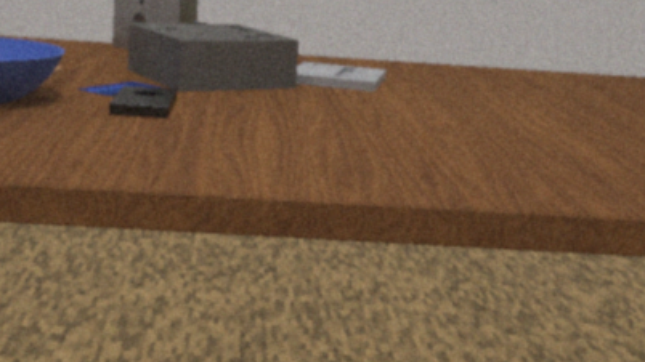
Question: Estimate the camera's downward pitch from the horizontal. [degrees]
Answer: 14°

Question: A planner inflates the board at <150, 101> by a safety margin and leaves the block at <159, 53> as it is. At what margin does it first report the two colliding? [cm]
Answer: 5.2 cm

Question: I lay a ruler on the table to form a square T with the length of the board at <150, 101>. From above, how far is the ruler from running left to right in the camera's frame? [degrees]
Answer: 4°

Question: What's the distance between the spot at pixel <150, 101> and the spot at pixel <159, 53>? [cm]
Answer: 18.6 cm

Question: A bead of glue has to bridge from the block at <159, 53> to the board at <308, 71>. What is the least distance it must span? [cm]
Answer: 1.0 cm

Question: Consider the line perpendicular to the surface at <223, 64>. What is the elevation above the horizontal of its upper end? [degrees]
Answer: 0°

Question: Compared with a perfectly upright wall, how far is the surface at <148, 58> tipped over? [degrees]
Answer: 0°

